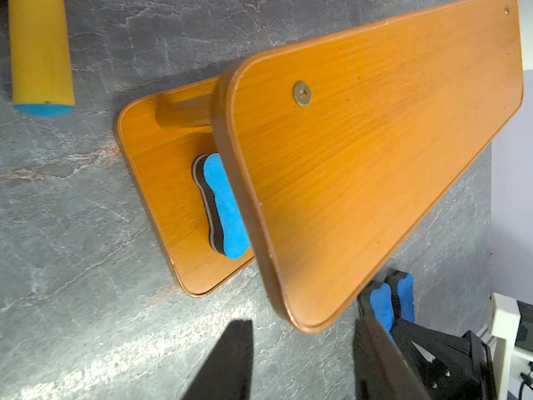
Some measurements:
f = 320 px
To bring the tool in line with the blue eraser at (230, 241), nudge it left.
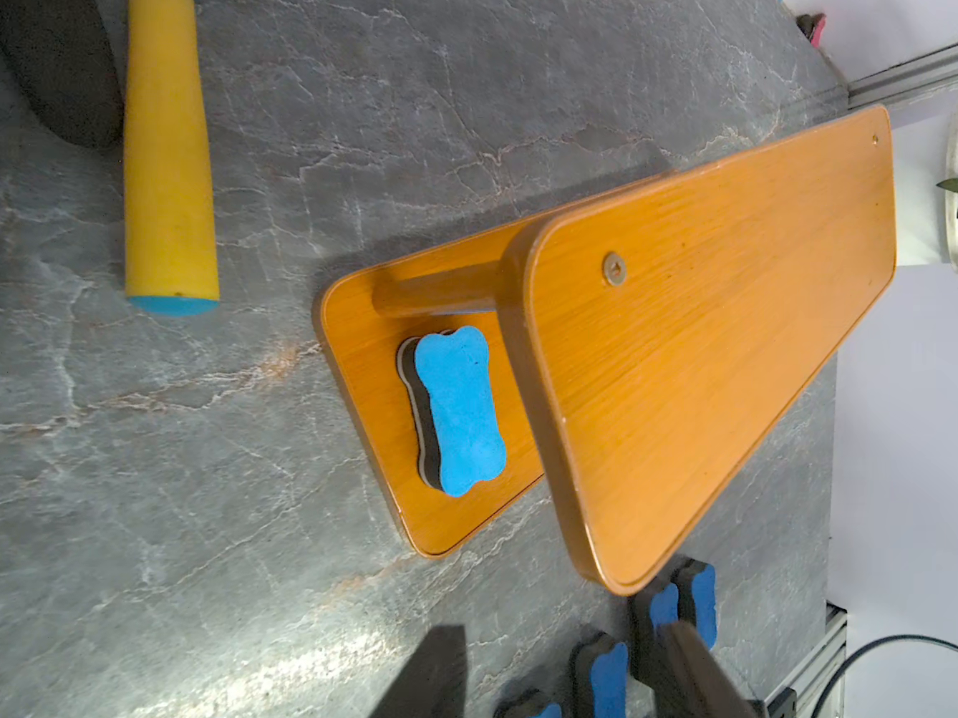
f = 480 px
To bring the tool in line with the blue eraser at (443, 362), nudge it left.
